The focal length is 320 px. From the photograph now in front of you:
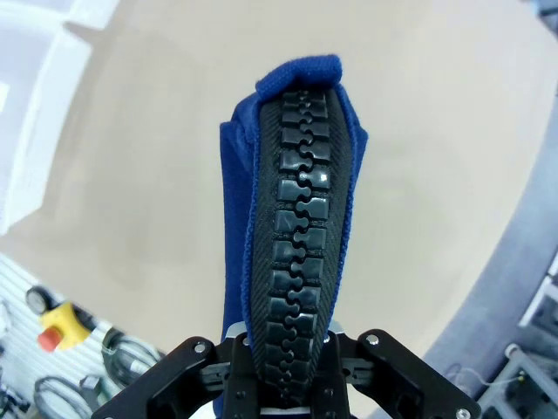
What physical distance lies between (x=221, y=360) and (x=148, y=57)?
28.1 centimetres

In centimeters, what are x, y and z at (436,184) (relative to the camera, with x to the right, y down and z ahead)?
(16.2, -3.2, 29.9)

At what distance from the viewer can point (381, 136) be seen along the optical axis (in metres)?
0.287

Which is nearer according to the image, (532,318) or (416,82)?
(416,82)

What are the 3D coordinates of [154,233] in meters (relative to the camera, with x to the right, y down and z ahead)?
(-0.128, 0.018, 0.308)

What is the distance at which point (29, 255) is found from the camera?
315 millimetres

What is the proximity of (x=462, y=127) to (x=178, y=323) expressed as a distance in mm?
377

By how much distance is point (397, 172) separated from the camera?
0.296 meters

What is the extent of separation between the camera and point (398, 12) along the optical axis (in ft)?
0.836

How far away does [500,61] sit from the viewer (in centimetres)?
26.5

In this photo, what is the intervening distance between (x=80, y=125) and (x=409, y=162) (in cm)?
33.9

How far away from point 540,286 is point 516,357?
0.431 meters

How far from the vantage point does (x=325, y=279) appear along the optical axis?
0.079 metres

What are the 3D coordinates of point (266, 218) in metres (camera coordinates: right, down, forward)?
(-0.003, 0.001, 0.079)

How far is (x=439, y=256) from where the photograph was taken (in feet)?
1.048

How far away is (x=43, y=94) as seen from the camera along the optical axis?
21.1 cm

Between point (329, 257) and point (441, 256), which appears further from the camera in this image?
point (441, 256)

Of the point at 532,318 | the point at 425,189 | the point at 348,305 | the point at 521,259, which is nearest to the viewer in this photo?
the point at 425,189

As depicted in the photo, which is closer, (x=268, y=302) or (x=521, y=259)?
(x=268, y=302)

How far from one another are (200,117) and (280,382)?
0.252 metres

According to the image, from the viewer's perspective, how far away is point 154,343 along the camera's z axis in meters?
0.343

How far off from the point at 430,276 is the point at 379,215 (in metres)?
0.099

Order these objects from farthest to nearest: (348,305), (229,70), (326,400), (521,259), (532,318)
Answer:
(532,318)
(521,259)
(348,305)
(229,70)
(326,400)
